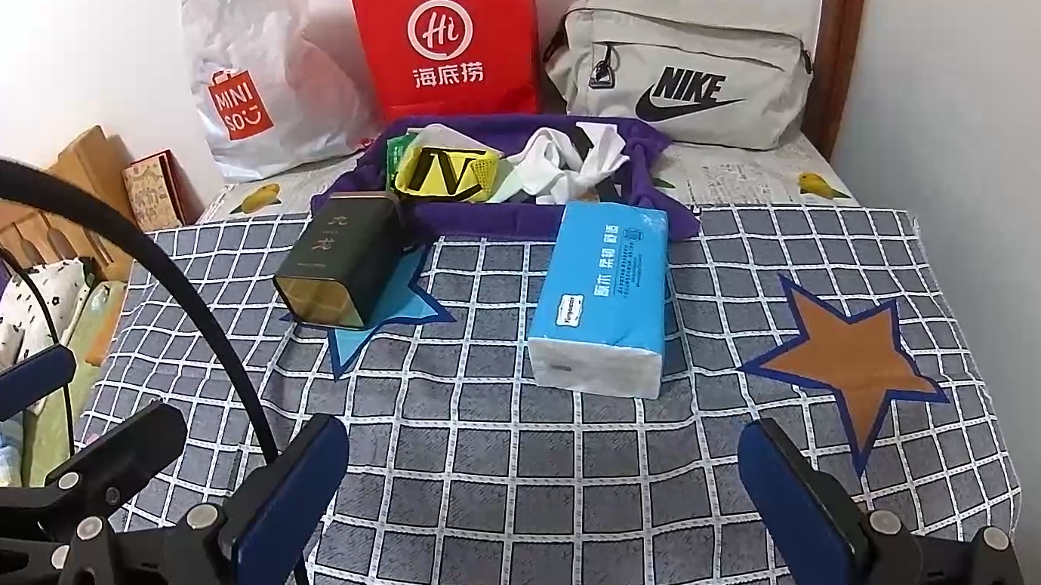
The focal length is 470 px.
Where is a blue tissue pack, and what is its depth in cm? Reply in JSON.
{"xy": [595, 337], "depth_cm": 28.8}
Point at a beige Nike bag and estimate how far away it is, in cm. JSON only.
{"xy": [704, 71], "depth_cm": 51.7}
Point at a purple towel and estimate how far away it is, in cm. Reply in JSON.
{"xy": [515, 221], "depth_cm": 43.3}
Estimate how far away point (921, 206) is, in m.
0.484
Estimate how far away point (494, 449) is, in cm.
29.7
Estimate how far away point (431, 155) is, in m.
0.484
